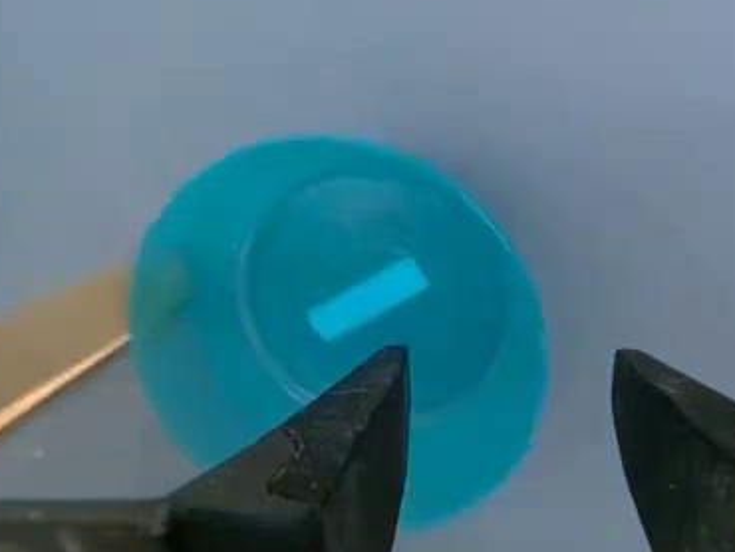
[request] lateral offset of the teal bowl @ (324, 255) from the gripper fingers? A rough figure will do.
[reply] left 5 centimetres
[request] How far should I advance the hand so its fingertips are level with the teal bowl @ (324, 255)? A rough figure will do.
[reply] roughly 11 centimetres
